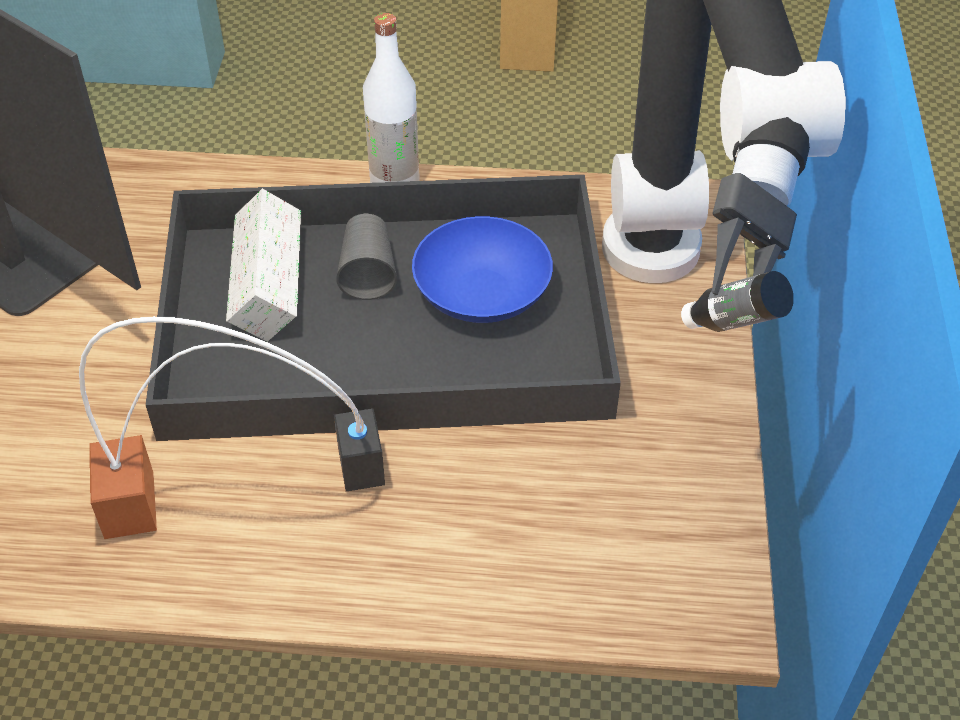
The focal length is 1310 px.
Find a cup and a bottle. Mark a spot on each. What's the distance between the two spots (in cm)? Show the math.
Cup: at (366, 273), depth: about 188.9 cm
Bottle: at (390, 110), depth: about 187.5 cm
Gap in the image plane: about 23.4 cm
Depth gap = 188.9 - 187.5 = 1.4 cm
Distance = sqrt(gap in the image plane^2 + depth gap^2) = sqrt(23.4^2 + 1.4^2) = 23.4 cm
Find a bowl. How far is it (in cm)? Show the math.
Position in the image: (482, 269)
Opposite edges: (412, 270), (552, 270)
Span in pixels = 552 - 412 = 140 px
Actual span: about 19.7 cm
Depth = focal length * actual span / span in pixels = 1310 * 19.7 / 140 = 184.3 cm
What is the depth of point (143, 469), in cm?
157.8
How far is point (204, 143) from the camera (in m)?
3.178
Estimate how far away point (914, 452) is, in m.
1.276
